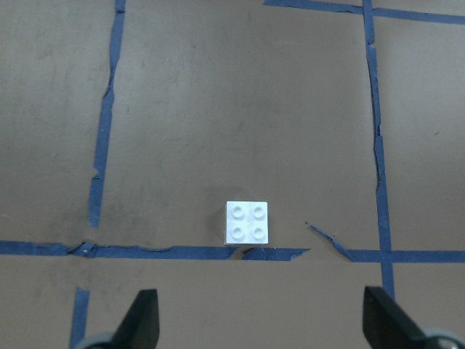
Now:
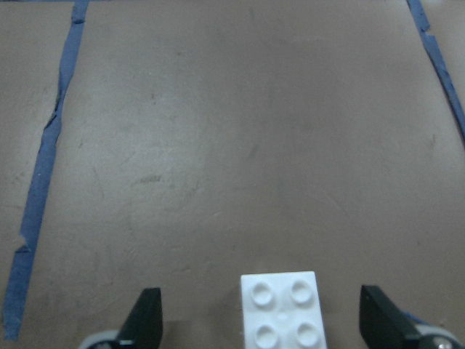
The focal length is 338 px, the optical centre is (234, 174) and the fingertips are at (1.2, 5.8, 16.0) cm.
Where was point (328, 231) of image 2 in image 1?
[280, 179]
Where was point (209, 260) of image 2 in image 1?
[208, 191]
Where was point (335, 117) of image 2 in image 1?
[296, 105]
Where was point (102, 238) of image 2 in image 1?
[144, 174]
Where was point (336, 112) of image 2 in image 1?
[297, 102]
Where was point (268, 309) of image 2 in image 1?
[240, 219]
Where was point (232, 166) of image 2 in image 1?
[226, 134]
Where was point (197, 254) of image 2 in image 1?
[202, 187]
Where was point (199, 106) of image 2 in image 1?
[207, 90]
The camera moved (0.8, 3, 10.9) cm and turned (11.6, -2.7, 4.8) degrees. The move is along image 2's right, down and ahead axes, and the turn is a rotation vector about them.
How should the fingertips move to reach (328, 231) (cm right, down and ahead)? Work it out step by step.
Same point in image 1: (280, 179)
Lens distortion: small
Without the rotation = (280, 179) rotated by (-11.6, 2.7, -4.8) degrees = (301, 244)
Parallax in x = 301 - 328 = -27 px
Pixels from centre = 301 - 234 = 67 px
Depth = (focal length · move right - pixels from centre · move ahead) / parallax = (338 · 0.8 - 67 · 10.9) / (-27) = (270.4 - 730.3) / (-27) = -459.9 / (-27) = 17.0 cm
Right of the camera = (x - centre x) · depth / focal length = (328 - 234) · 17.0 / 338 = 4.7 cm
Down from the camera = (y - centre y) · depth / focal length = (231 - 174) · 17.0 / 338 = 2.9 cm
From the fingertips = (right, down, depth) - fingertips = (4.7, 2.9, 17.0) - (1.2, 5.8, 16.0) = (3.5, -2.9, 1.0) cm
Between the fingers? no
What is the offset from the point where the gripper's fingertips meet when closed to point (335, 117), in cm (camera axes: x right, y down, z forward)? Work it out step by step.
Same point in image 1: (296, 105)
Lens distortion: small
Without the rotation = (296, 105) rotated by (-11.6, 2.7, -4.8) degrees = (308, 168)
Parallax in y = 168 - 117 = 51 px
Pixels from centre = 168 - 174 = -6 px
Depth = (focal length · move down - pixels from centre · move ahead) / parallax = (338 · 3 - (-6) · 10.9) / 51 = (1014 - (-65.4)) / 51 = 1079.4 / 51 = 21.2 cm
Right of the camera = (x - centre x) · depth / focal length = (335 - 234) · 21.2 / 338 = 6.3 cm
Down from the camera = (y - centre y) · depth / focal length = (117 - 174) · 21.2 / 338 = -3.6 cm
From the fingertips = (right, down, depth) - fingertips = (6.3, -3.6, 21.2) - (1.2, 5.8, 16.0) = (5.1, -9.4, 5.2) cm
Between the fingers? no
